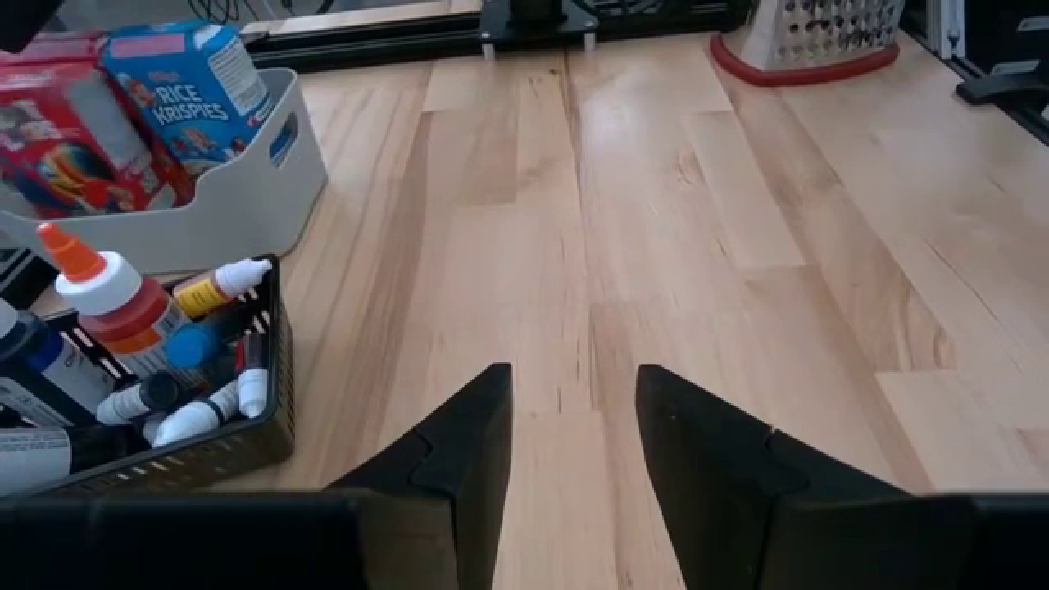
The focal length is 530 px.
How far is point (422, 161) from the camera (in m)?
0.442
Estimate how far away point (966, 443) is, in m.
0.239
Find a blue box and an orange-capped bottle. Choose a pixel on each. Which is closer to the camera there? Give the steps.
Blue box: at (181, 66), depth ≈ 31.9 cm
Orange-capped bottle: at (133, 317), depth ≈ 23.8 cm
Comparison: 23.8 < 31.9
Closer to the camera: orange-capped bottle
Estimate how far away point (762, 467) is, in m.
0.064
